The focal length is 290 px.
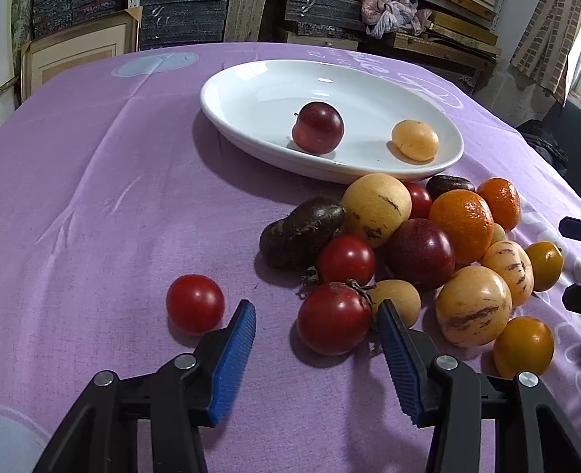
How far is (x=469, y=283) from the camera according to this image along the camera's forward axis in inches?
4.82

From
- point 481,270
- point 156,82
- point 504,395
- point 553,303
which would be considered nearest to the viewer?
point 504,395

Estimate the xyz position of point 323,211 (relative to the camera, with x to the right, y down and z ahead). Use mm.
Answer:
(16, -12, 138)

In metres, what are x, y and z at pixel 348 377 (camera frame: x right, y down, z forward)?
(0.026, 0.066, 0.122)

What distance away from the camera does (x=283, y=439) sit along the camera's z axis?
3.96 inches

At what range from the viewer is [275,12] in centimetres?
113.1

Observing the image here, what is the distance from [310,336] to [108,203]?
0.548ft

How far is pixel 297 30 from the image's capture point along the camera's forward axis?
1075 mm

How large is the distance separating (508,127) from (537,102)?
114.3 cm

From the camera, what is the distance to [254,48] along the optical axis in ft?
1.667

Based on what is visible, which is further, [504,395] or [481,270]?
[481,270]

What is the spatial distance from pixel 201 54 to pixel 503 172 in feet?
1.795

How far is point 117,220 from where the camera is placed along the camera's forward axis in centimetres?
17.0

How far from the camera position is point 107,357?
11.2 cm

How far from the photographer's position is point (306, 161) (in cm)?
17.3

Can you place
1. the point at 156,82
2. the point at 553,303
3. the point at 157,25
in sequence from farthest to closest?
1. the point at 157,25
2. the point at 156,82
3. the point at 553,303

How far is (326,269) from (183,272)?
0.077m

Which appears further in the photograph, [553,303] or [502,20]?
[502,20]

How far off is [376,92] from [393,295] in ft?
0.986

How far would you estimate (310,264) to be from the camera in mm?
149

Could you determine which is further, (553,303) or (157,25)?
(157,25)

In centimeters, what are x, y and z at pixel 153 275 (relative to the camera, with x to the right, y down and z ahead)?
(-7.6, 2.1, 14.7)

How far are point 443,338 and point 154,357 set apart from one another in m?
0.150
